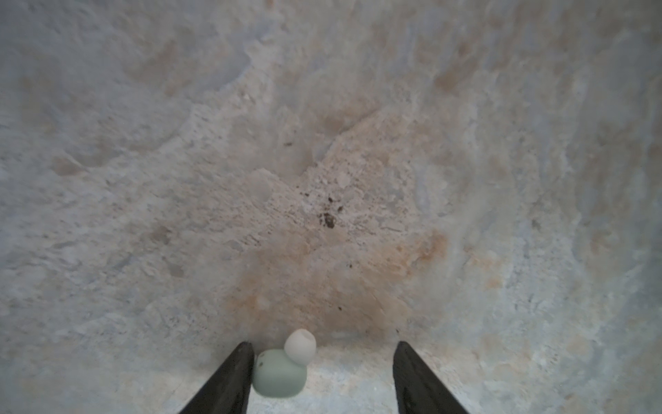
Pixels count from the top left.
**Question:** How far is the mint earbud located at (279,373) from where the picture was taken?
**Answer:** ~0.090 m

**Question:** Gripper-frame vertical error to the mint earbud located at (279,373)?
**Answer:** down 0.001 m

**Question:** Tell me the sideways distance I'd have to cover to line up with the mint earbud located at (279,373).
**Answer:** left 0.014 m

